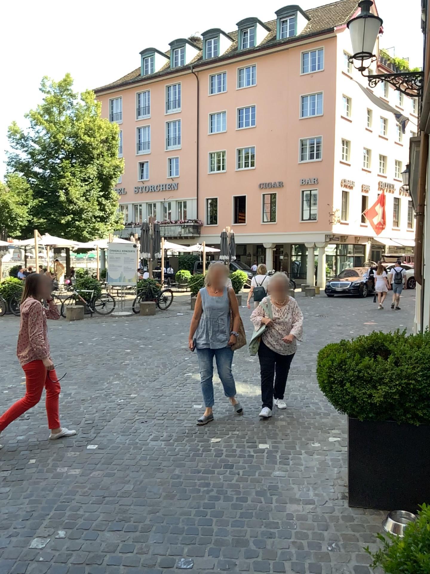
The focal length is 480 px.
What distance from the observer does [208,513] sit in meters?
3.10

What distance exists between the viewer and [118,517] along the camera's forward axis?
10.0 ft

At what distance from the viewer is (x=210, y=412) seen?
478 cm

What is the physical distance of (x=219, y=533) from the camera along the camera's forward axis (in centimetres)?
287

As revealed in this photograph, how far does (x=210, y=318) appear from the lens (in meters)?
4.84

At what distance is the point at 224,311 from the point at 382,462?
2.16 meters

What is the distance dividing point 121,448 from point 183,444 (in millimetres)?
553

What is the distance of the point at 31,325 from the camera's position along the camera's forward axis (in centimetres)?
434

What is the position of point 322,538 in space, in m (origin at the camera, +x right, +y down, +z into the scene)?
(0.62, 1.48, 2.80)

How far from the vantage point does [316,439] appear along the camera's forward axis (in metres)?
4.37

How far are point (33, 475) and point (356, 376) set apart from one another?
8.35 ft

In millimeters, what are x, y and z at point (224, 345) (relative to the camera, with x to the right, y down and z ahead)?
(82, 613, 4895)

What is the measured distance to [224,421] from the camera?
192 inches

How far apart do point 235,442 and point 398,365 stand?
1.88m

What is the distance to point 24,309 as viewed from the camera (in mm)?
4316

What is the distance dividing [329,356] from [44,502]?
7.24ft

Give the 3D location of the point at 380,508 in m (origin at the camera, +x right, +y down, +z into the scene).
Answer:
(1.06, 1.44, 3.09)
